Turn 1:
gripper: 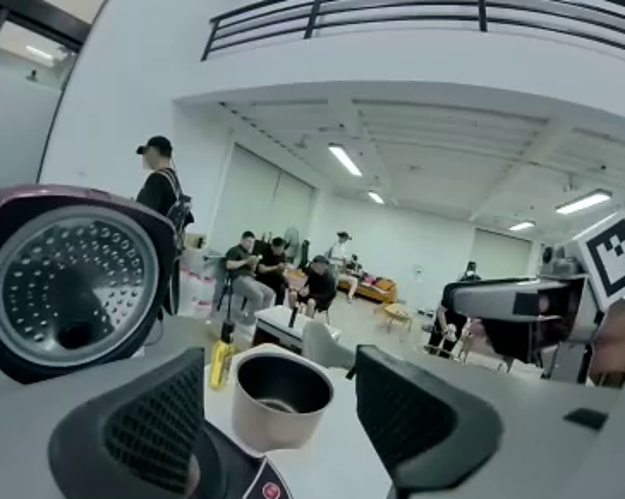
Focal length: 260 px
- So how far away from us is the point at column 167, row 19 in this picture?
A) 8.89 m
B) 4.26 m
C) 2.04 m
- C) 2.04 m
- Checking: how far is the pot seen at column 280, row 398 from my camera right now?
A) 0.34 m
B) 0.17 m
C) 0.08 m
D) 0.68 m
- D) 0.68 m
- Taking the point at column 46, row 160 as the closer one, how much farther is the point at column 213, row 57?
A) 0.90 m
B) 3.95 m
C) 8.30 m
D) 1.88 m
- A) 0.90 m
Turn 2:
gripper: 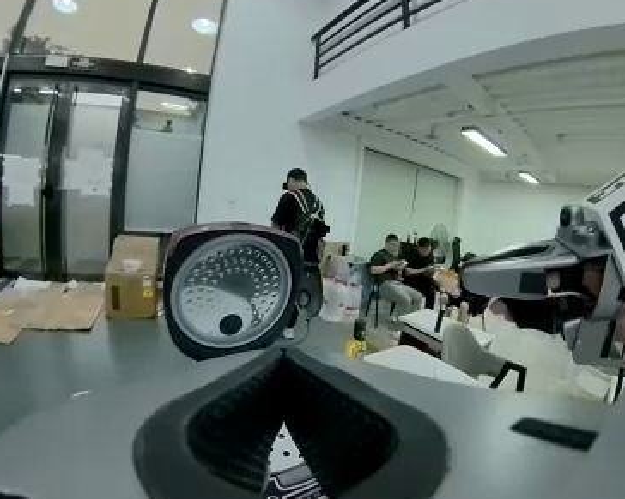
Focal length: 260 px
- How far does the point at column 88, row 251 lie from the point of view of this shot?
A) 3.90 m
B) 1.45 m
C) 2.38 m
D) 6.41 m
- C) 2.38 m
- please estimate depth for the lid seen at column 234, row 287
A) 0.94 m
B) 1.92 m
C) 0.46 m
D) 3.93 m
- C) 0.46 m
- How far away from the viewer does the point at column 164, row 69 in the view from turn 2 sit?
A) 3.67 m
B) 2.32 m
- B) 2.32 m
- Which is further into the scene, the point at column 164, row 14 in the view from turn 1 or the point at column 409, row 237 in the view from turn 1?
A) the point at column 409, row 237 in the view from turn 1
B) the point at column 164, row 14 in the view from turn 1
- A) the point at column 409, row 237 in the view from turn 1
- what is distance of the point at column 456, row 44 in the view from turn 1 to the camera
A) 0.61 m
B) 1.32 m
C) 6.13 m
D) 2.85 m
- B) 1.32 m
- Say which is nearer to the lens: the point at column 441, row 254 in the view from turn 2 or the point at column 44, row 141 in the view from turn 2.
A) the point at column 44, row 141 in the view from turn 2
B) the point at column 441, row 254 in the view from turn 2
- A) the point at column 44, row 141 in the view from turn 2
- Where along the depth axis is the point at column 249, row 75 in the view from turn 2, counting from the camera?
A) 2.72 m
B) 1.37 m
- A) 2.72 m
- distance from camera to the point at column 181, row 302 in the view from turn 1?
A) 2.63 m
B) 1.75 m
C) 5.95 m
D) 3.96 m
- A) 2.63 m
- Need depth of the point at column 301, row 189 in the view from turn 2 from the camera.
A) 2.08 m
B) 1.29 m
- A) 2.08 m
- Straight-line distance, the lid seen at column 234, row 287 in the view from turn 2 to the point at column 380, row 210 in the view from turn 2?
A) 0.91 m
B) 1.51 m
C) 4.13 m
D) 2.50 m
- C) 4.13 m
